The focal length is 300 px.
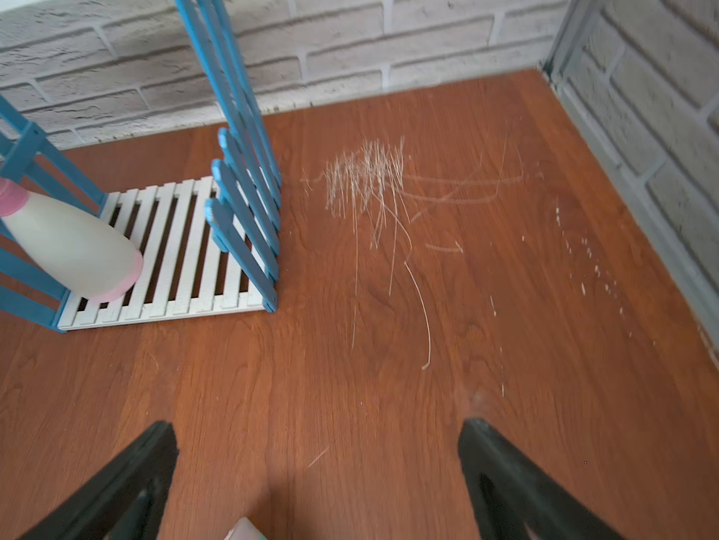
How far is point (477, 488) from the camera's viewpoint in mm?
93

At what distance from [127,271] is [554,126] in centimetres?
62.2

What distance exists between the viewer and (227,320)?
1.172 feet

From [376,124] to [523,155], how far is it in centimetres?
21.8

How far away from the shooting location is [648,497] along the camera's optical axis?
0.893 ft

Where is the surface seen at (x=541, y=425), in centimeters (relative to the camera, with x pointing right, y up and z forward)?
(16.0, -12.9, 29.7)

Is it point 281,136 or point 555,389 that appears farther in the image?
point 281,136

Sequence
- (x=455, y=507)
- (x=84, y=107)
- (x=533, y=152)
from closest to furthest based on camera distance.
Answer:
(x=455, y=507) < (x=533, y=152) < (x=84, y=107)

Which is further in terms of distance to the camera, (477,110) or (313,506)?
(477,110)

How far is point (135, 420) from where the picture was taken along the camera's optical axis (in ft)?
1.00

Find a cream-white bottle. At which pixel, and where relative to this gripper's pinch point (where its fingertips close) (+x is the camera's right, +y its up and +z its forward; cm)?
(67,243), offset (-30.7, 7.6, 19.5)

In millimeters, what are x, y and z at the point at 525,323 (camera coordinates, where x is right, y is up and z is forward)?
(169, -51, 341)

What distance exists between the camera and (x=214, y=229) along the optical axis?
0.23 metres

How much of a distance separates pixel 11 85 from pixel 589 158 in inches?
36.41

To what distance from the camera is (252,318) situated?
0.36 meters

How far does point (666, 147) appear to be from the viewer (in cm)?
36.9

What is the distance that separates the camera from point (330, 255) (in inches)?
15.38

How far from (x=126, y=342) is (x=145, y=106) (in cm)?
42.1
